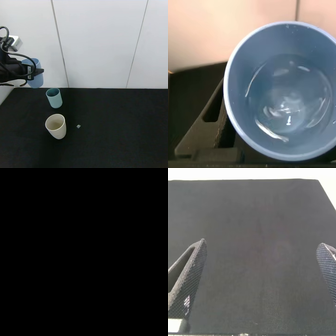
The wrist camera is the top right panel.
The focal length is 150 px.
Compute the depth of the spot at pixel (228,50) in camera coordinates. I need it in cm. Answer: 43.6 centimeters.
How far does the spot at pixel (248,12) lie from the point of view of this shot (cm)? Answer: 32.5 centimeters.
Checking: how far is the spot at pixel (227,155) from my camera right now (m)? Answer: 0.065 meters.
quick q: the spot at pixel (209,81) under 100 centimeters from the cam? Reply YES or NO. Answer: YES.
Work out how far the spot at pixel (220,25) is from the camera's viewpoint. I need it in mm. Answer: 354 millimeters.
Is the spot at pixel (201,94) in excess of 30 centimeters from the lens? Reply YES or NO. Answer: YES.
